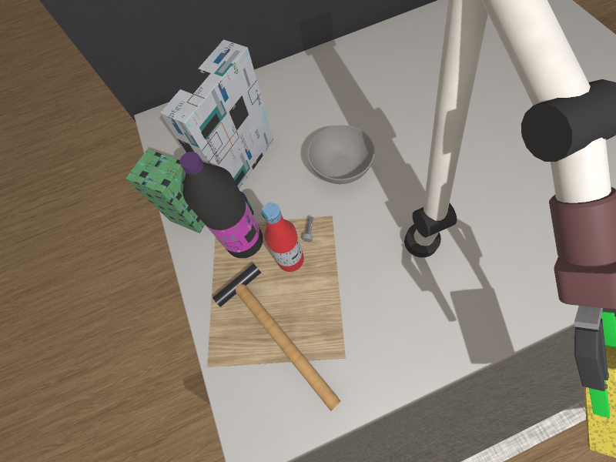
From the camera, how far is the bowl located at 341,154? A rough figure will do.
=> Close to 863 mm.
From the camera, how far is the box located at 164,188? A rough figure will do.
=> Close to 647 mm.
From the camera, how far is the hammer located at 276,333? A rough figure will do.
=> Close to 679 mm.
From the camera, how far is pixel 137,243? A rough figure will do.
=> Close to 1689 mm.
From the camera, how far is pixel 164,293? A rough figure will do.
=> Close to 1571 mm.
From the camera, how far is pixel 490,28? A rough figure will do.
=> Close to 999 mm.
